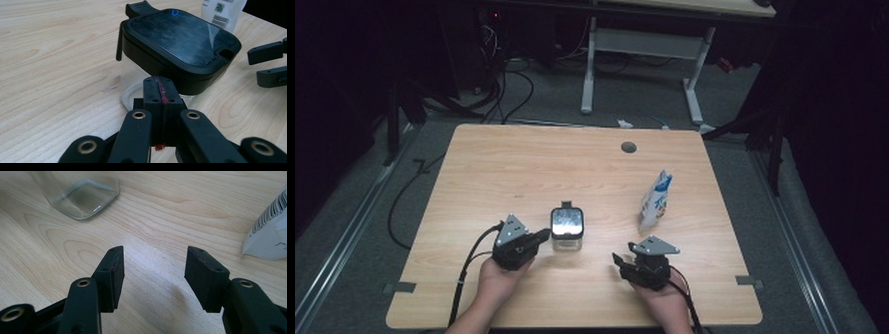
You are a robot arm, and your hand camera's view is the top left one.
What depth would a depth sensor at the camera report for the lid located at column 180, row 39?
~11.1 centimetres
Tell me the distance from the camera to the surface at column 83, row 132.
~14.4 centimetres
Is the surface at column 256, row 142 nearer to the camera than the surface at column 58, row 152, or the other way round?
the surface at column 256, row 142
Find the depth of the surface at column 95, row 134.
~14.4 centimetres
